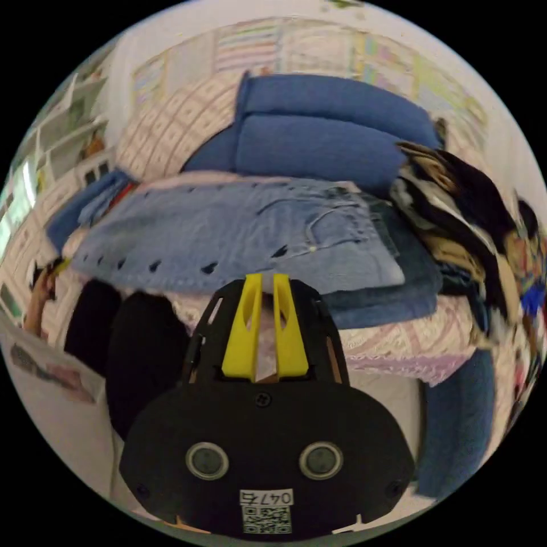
Operator: What's the as-the-crow-flies distance from the spot at pixel 399,232 to the spot at pixel 375,351 (centimeters)? No need to be exact.
Robot: 55
Operator: Depth comparison between the spot at pixel 399,232 and the spot at pixel 207,286: which is farther?
Robot: spot at pixel 399,232
Operator: which is nearer, the spot at pixel 325,166 or the spot at pixel 373,368
Robot: spot at pixel 373,368
Operator: between the spot at pixel 203,153 and the spot at pixel 204,291 which is further from camera
Robot: spot at pixel 203,153
Operator: How far does the spot at pixel 375,351 lie from the point of view of this shot (centimeters)? No need to be exact.
Robot: 58
